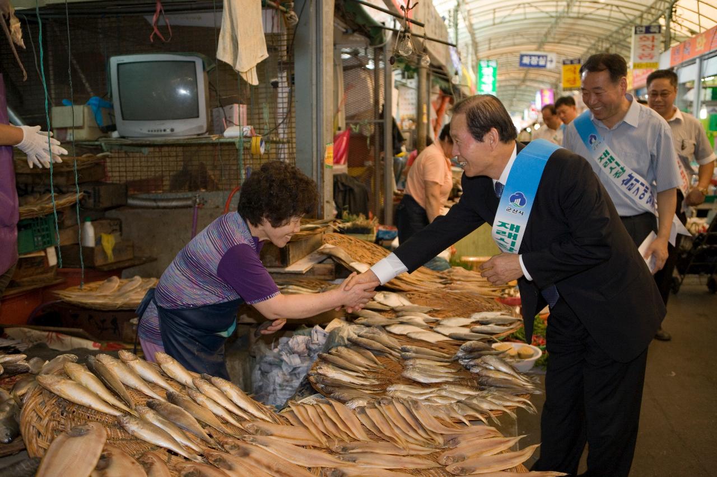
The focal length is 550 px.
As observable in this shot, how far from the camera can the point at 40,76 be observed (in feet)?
21.5

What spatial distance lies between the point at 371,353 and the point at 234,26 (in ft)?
7.98

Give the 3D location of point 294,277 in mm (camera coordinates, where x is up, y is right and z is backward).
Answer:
(-340, -564, -4844)

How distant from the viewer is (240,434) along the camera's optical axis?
1969 millimetres

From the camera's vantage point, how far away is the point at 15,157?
5.29 meters

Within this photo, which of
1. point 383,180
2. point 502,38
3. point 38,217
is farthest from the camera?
point 502,38

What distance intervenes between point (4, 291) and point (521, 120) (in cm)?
5513

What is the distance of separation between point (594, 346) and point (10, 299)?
484 cm

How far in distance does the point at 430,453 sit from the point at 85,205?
4.93 m

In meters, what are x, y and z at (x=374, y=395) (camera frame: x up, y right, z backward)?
(-0.76, 0.08, -2.66)

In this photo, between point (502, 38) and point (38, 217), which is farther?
point (502, 38)

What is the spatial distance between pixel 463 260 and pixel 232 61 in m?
4.63

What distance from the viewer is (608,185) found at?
3.97m

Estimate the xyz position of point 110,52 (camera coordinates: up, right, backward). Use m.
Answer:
(2.31, -3.08, -6.84)

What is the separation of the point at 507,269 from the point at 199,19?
16.2 ft

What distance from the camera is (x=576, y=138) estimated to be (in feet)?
13.6

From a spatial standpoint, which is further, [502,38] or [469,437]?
[502,38]

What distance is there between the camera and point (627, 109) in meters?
3.81

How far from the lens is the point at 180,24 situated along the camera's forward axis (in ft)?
20.6

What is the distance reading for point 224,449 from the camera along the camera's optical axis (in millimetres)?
1846

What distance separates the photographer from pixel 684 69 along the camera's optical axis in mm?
16359

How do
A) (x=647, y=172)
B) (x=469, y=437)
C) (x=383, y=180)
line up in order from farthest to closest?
(x=383, y=180) → (x=647, y=172) → (x=469, y=437)

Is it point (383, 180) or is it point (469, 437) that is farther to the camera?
point (383, 180)
